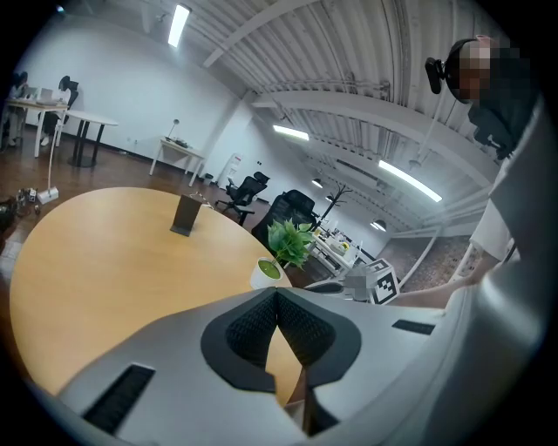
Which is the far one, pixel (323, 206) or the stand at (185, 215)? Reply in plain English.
Comparing pixel (323, 206) with the stand at (185, 215), the object at greater depth is pixel (323, 206).
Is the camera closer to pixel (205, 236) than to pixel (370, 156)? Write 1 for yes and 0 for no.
1
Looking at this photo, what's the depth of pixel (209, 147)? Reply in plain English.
The scene depth at pixel (209, 147) is 327 centimetres.
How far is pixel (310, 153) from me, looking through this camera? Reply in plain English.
Relative to the camera, pixel (310, 153) sits at a depth of 514 centimetres.
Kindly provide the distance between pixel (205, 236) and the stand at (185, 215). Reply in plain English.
The estimated distance from the stand at (185, 215) to pixel (205, 236) is 14 centimetres.
